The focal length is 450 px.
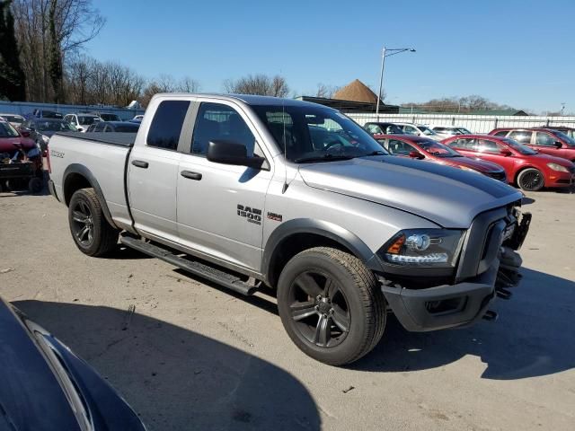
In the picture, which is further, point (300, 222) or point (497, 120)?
point (497, 120)

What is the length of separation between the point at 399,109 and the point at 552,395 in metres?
70.4

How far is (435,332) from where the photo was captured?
4.01m

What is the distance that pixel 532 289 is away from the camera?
514 centimetres

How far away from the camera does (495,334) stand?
398 centimetres

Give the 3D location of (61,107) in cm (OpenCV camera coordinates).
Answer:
(-2016, -966, 3988)

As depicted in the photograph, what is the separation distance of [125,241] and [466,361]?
358 cm

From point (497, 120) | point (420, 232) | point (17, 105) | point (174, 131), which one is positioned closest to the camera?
point (420, 232)

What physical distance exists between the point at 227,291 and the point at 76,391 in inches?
116

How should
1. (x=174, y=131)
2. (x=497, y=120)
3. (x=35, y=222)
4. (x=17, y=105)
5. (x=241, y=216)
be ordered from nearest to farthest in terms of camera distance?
(x=241, y=216), (x=174, y=131), (x=35, y=222), (x=497, y=120), (x=17, y=105)

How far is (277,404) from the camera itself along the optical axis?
2.86 meters

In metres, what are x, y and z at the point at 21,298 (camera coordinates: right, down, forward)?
(-2.56, 0.80, 4.30)

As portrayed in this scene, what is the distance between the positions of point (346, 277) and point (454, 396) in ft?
3.62

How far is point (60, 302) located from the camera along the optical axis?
425cm

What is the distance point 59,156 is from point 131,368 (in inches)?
140

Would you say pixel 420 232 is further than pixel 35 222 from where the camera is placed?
No

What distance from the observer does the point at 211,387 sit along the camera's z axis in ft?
9.89

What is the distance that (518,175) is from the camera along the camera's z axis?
13.3m

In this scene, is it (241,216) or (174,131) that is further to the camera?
(174,131)

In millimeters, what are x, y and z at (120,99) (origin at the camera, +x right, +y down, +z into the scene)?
(-23470, -16385, 62938)

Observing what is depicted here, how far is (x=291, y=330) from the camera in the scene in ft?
11.6

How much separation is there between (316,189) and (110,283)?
2.72 m

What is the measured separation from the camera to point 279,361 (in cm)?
337
